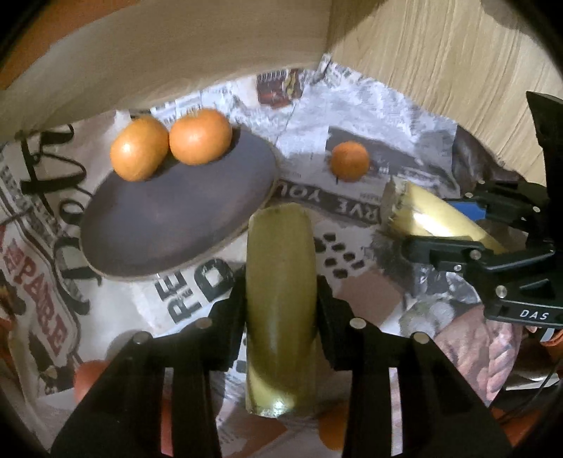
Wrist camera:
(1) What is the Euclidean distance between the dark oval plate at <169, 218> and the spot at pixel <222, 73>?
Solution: 9.5in
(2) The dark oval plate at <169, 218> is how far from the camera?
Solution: 6.4in
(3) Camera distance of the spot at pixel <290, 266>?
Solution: 3.9in
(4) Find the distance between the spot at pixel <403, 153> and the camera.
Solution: 9.1in
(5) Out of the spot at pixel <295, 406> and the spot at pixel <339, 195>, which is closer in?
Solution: the spot at pixel <295, 406>
